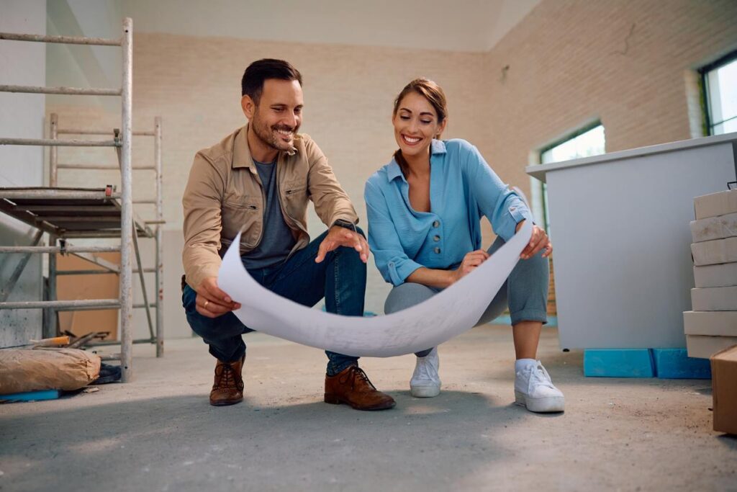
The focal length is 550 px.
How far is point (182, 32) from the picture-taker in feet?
24.4

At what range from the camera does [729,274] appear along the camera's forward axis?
5.43 ft

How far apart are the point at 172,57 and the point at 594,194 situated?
267 inches

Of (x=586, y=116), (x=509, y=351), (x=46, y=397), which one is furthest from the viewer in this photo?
(x=586, y=116)

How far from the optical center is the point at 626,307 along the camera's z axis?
6.75ft

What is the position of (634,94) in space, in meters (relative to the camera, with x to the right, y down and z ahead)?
(2.58, -1.47, 5.29)

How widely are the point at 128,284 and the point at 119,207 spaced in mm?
506

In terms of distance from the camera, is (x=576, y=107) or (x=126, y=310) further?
(x=576, y=107)

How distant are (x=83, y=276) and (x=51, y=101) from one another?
8.30 feet

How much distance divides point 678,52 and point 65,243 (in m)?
4.98

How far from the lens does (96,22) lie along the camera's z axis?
19.7 ft

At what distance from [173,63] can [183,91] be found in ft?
1.31

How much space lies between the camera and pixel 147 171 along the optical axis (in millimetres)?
7137

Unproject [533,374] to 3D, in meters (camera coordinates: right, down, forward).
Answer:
(0.43, 0.34, 1.42)

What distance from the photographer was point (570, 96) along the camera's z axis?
625cm

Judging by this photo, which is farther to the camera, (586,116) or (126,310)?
(586,116)

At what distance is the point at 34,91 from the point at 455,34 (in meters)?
6.91

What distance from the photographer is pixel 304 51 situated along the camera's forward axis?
779 cm

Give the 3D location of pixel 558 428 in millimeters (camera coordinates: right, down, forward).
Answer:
(422, 405, 1213)

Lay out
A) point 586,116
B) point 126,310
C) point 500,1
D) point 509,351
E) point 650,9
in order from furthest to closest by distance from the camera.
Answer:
point 500,1, point 586,116, point 650,9, point 509,351, point 126,310

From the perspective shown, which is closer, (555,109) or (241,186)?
(241,186)

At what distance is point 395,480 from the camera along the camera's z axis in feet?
2.95

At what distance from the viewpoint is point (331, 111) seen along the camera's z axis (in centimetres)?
780
